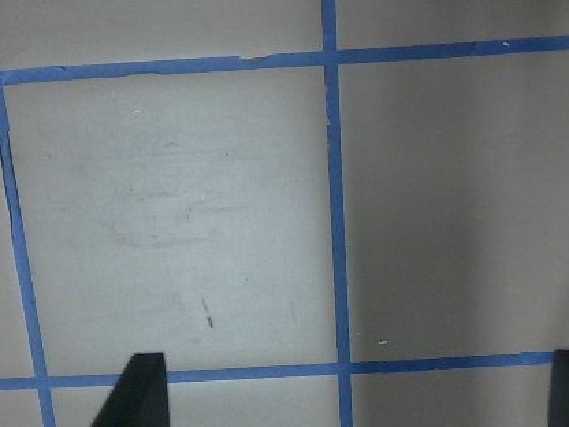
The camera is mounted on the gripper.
point [19, 199] z-depth (millimetres): 482
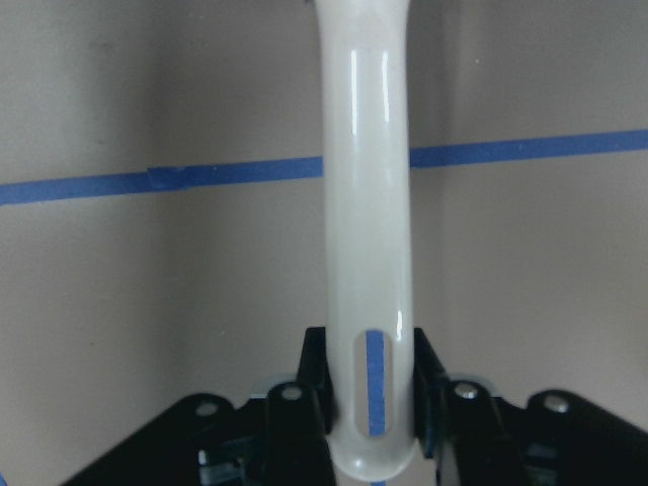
point [95, 462] z-depth (millimetres): 90
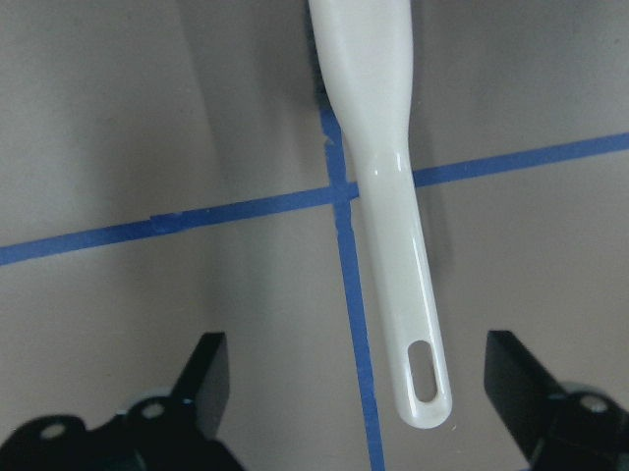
point [66, 305] z-depth (millimetres): 258
